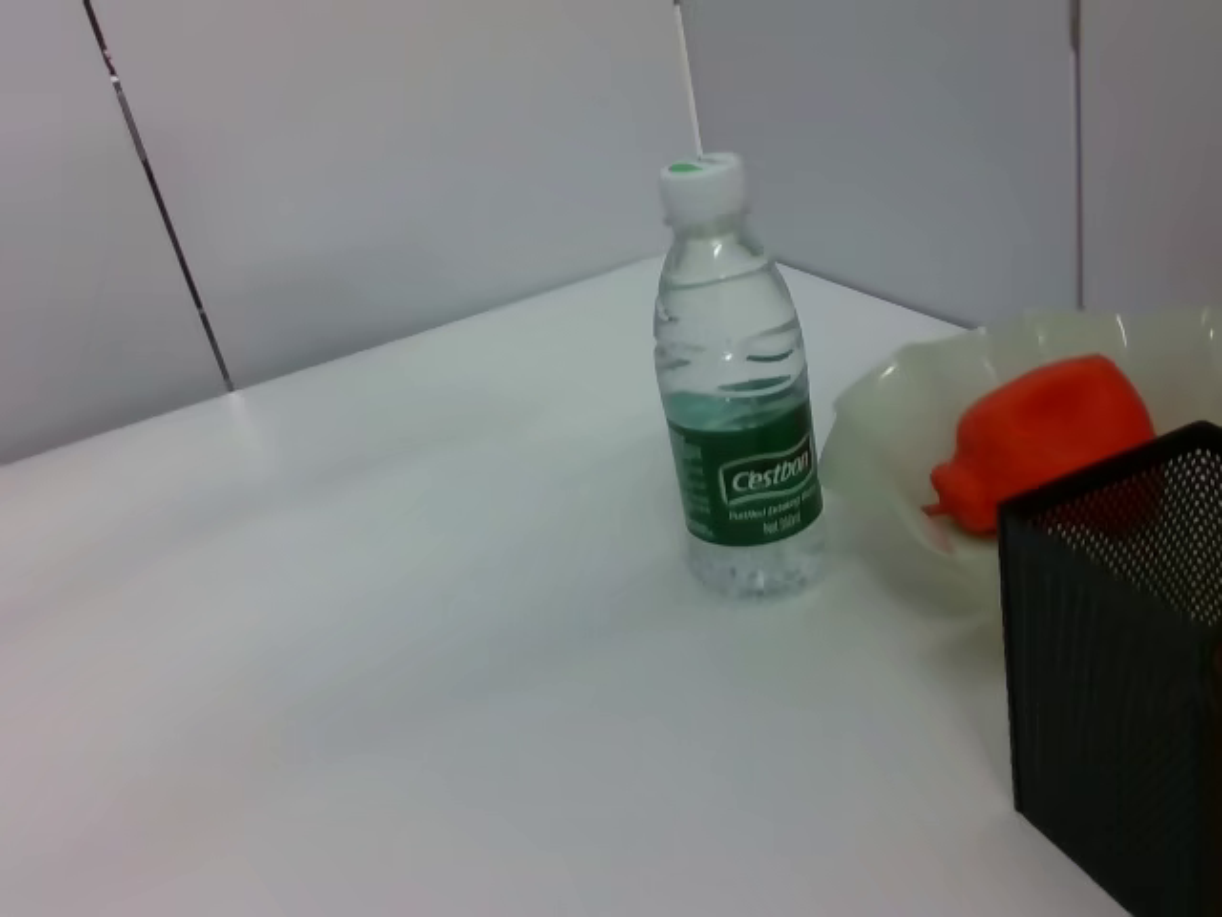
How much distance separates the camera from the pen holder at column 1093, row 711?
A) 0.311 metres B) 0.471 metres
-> A)
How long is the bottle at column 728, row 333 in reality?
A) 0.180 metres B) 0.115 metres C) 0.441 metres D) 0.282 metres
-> A)
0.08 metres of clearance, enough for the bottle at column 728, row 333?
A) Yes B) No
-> A)
